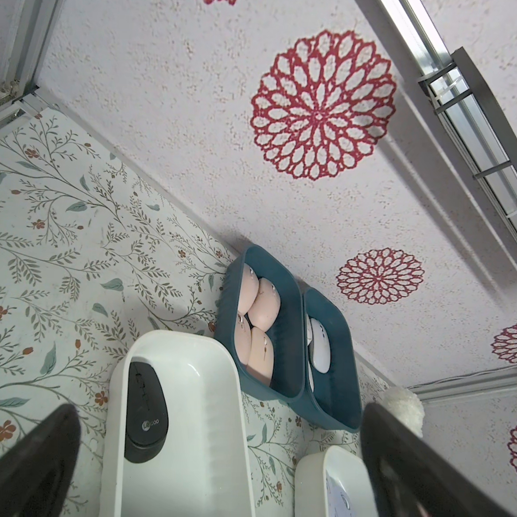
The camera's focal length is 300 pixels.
Input: Across and up/down, how far is the white tray located at [196, 480] from where the TCP is pointing?
A) 3.4 centimetres to the left; 31.3 centimetres up B) 3.4 centimetres to the right; 31.3 centimetres up C) 3.4 centimetres to the left; 31.3 centimetres down D) 3.4 centimetres to the right; 31.3 centimetres down
Output: C
Input: What advance is still needed to bring the fingertips level with the white tray located at [196, 480]?
A) 27.4 centimetres B) 7.5 centimetres C) 14.3 centimetres D) 52.4 centimetres
Output: C
